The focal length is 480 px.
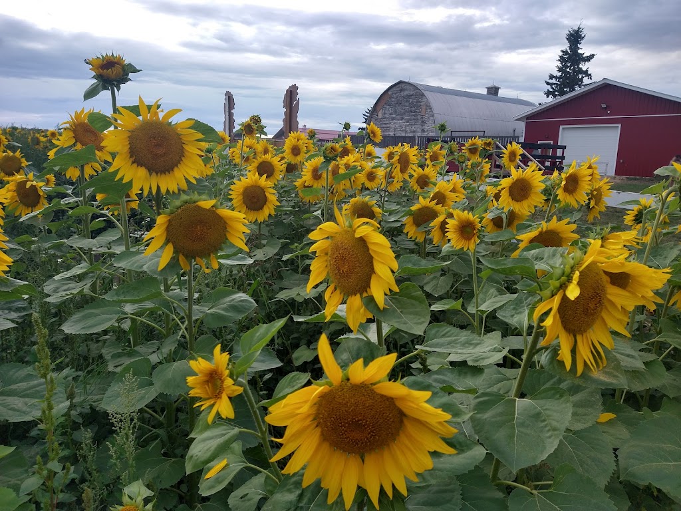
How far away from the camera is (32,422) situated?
7.77 feet

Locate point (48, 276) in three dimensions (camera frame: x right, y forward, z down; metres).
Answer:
(-2.40, 3.93, 0.17)

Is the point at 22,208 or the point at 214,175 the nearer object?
the point at 22,208

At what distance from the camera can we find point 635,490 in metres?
1.80

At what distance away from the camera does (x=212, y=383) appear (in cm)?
123

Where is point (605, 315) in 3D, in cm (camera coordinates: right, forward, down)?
(68, 122, 15)

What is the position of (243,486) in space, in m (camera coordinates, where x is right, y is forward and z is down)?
(-0.27, 1.32, 0.64)

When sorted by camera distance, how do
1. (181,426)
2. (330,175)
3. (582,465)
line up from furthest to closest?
1. (330,175)
2. (181,426)
3. (582,465)

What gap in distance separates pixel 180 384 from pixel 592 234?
4.83 feet

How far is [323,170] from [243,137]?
288 centimetres

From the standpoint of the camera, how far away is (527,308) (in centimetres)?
135

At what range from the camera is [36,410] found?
63.0 inches

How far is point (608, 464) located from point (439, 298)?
2256mm

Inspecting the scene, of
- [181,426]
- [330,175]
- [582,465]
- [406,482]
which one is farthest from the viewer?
[330,175]

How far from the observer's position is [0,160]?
4.41 meters

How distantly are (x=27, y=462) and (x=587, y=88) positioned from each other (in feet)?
80.1

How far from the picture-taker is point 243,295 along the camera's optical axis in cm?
184

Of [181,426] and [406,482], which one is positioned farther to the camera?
[181,426]

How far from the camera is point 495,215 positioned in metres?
2.77

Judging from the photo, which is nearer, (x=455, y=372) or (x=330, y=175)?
(x=455, y=372)

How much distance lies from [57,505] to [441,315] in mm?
2366

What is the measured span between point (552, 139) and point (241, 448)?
24.2 m

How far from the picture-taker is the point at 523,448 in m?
1.06
